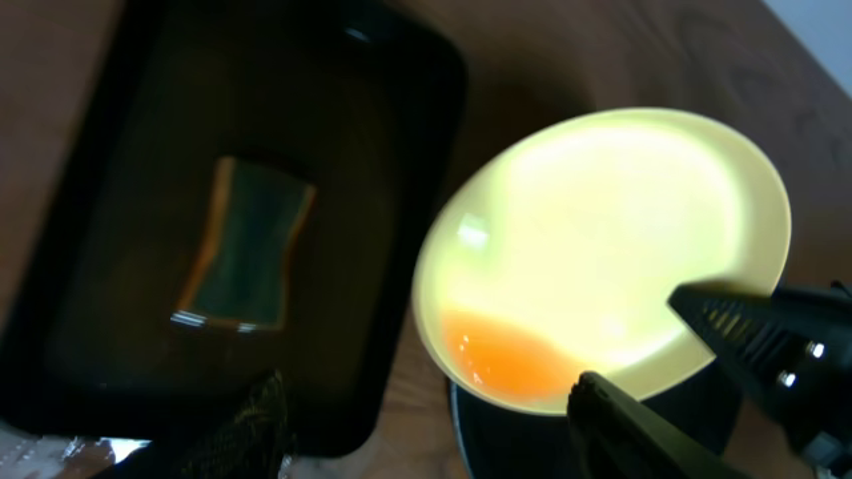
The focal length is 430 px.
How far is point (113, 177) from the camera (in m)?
0.235
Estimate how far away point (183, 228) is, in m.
0.250
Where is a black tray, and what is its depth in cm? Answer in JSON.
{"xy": [312, 87], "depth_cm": 27.9}
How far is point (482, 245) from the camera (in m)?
0.220
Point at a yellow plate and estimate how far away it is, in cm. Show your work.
Location: (629, 205)
Edges: (413, 296), (790, 222)
Size in pixels = √((790 − 413)² + (296 − 222)²) = 384 px
True size ≈ 18.7 cm
Distance = focal length × true size ÷ size in pixels = 430 × 18.7 ÷ 384 = 20.9 cm
